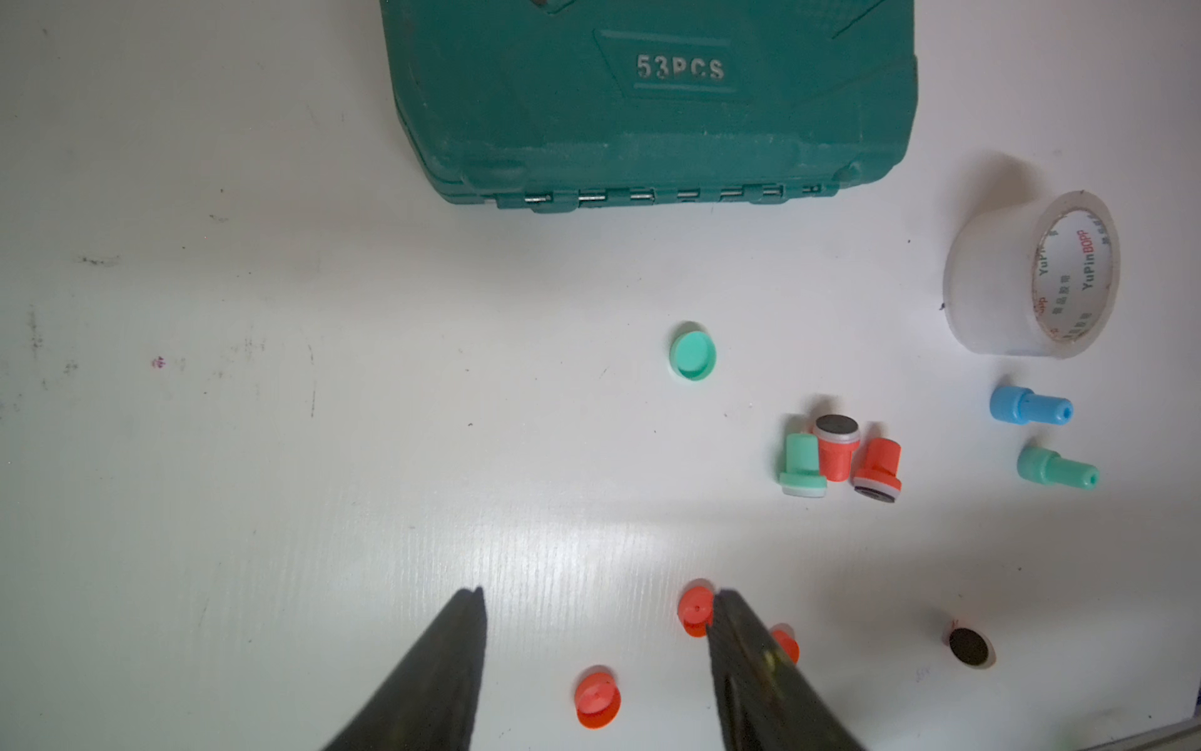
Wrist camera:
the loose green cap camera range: 24 centimeters.
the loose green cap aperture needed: 3 centimeters.
